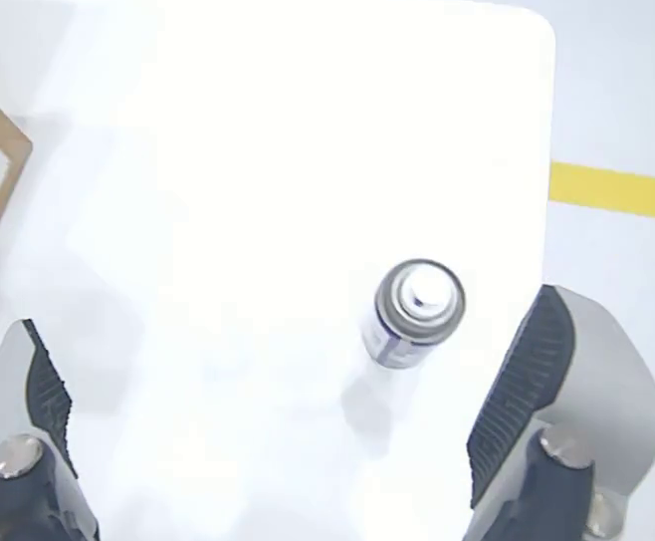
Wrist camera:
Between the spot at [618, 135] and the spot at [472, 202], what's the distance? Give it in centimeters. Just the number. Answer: 95.9
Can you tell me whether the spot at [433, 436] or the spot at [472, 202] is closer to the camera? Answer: spot at [433, 436]
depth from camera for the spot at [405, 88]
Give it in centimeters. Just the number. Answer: 38.2
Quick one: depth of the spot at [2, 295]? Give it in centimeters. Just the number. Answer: 34.2
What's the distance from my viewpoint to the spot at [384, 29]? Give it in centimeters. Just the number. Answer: 40.1
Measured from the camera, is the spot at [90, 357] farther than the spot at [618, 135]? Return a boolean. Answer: false
